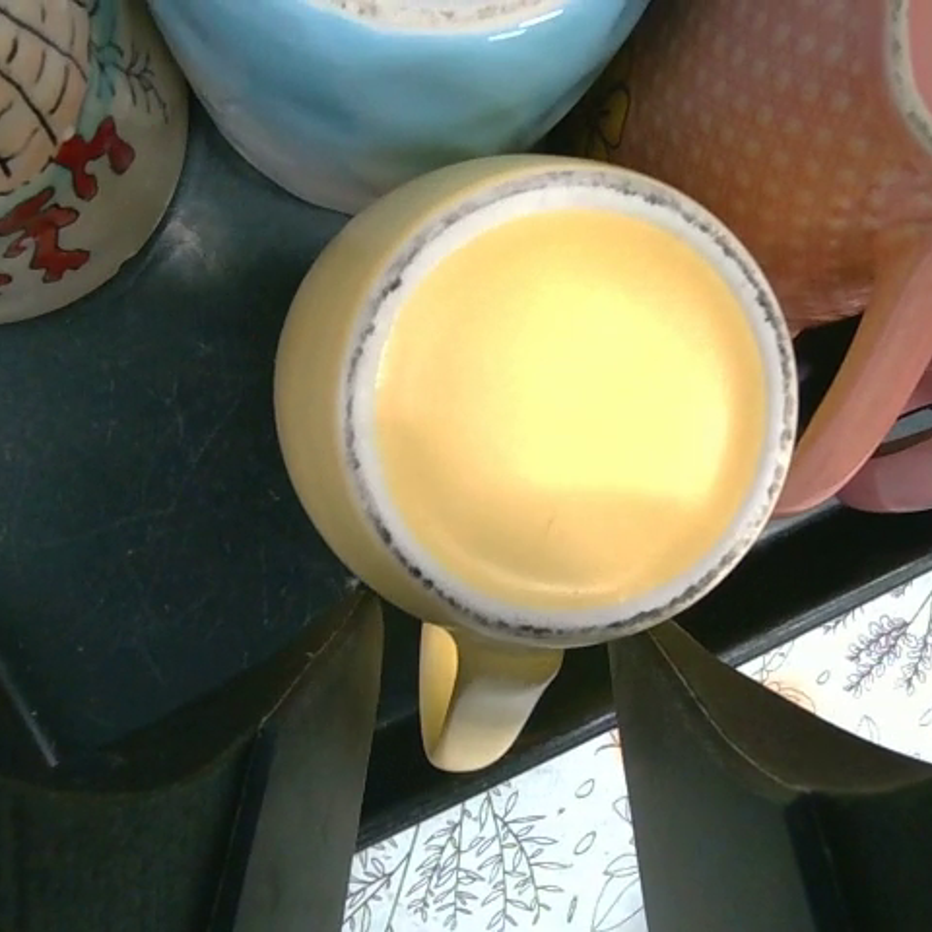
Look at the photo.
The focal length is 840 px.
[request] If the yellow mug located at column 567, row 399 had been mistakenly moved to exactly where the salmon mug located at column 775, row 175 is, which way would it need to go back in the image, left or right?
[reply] left
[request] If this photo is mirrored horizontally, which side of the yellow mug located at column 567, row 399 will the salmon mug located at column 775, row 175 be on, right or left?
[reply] left
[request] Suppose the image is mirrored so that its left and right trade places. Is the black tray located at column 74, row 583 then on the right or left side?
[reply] right
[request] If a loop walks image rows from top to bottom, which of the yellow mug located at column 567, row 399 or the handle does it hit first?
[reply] the yellow mug
